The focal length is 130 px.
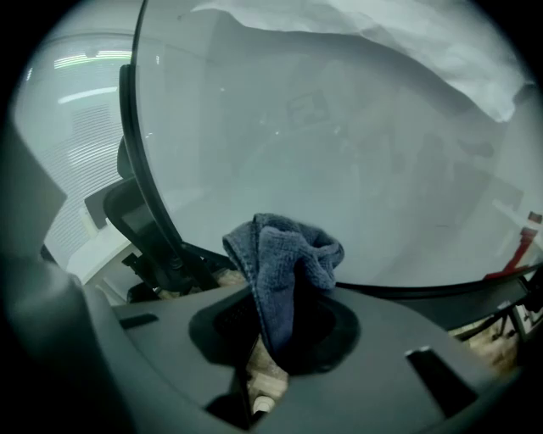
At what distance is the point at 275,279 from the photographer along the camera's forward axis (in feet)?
0.22

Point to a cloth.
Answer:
(287, 259)

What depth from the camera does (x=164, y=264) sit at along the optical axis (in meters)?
0.51

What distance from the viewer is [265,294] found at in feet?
0.22

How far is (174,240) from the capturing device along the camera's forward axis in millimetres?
187

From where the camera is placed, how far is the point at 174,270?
0.56 m

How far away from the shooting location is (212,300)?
0.200 ft

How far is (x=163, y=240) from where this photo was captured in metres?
0.49

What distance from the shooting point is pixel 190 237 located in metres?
0.16
